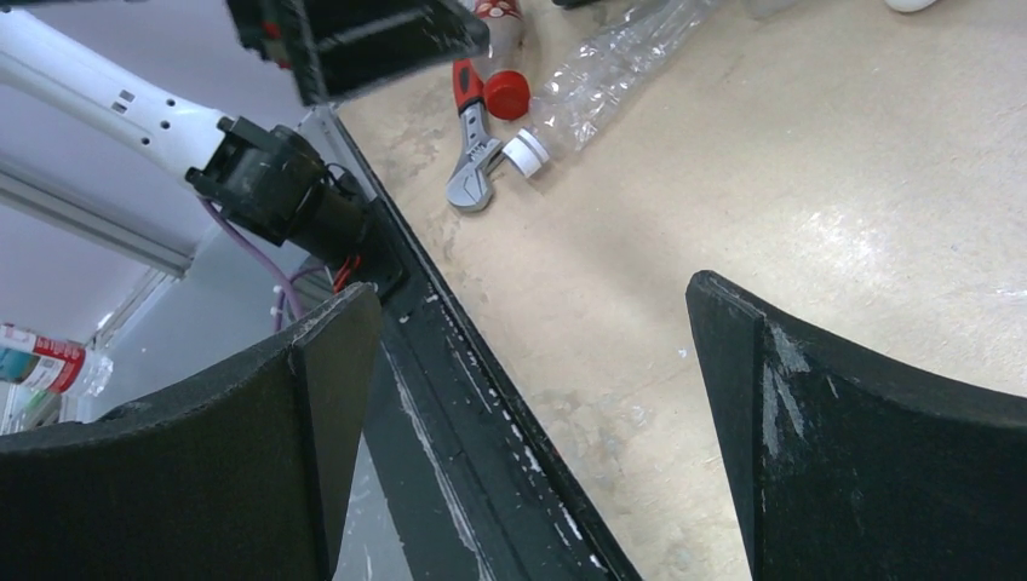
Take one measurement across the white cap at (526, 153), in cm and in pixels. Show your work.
Actual span: about 3.0 cm
Edges: (513, 140), (541, 167)
Apparent span = sqrt((541 - 513)^2 + (167 - 140)^2) = 39 px
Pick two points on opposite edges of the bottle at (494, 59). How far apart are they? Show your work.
Actual span: about 4.6 cm
Edges: (472, 62), (520, 57)
Apparent span = sqrt((520 - 472)^2 + (62 - 57)^2) = 48 px
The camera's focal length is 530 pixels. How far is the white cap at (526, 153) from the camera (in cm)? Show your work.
Depth = focal length * actual span / apparent span = 530 * 3.0 / 39 = 40.8 cm
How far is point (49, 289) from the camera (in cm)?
73.8
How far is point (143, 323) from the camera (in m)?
0.732
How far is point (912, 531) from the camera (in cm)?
6.3
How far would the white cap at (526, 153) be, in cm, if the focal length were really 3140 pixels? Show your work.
Depth = focal length * actual span / apparent span = 3140 * 3.0 / 39 = 241.5 cm
